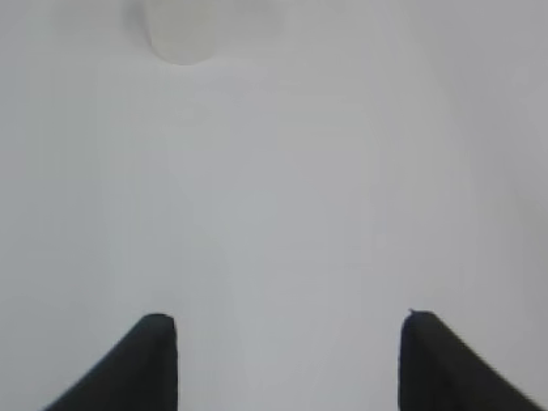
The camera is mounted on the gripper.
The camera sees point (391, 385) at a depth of 14 inches.
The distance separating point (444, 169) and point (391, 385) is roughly 7 inches.
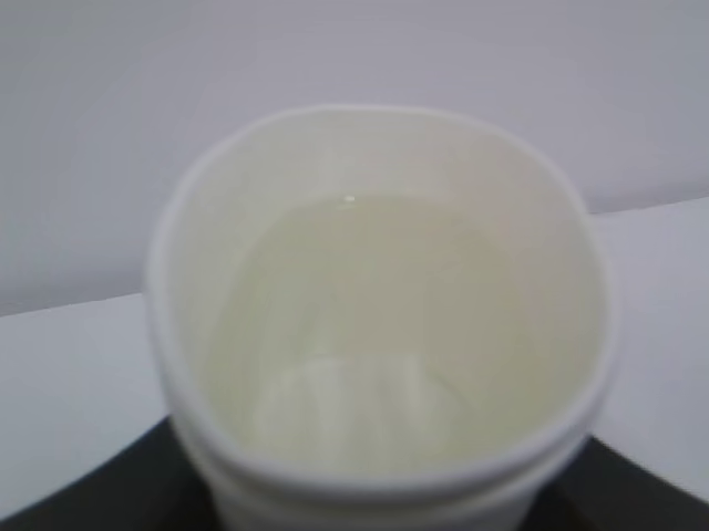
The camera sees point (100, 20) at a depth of 10 inches.
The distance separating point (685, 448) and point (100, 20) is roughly 12 inches.
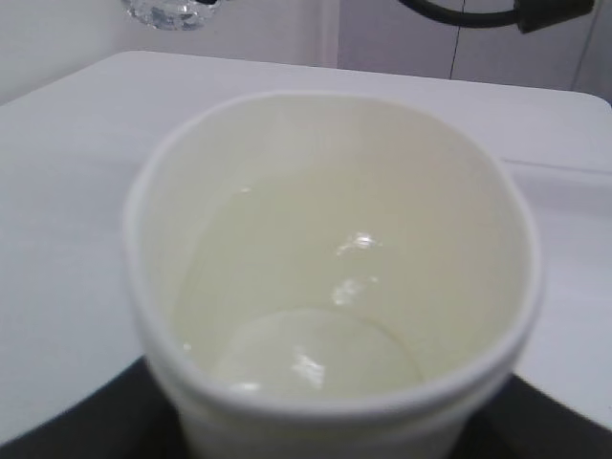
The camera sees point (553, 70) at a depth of 41 inches.
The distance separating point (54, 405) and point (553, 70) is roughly 44 inches.
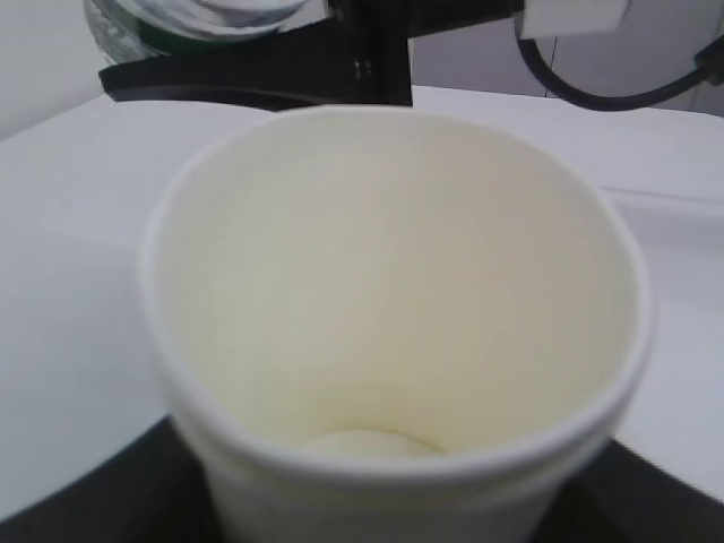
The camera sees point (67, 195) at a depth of 15 inches.
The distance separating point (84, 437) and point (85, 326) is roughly 3 inches.
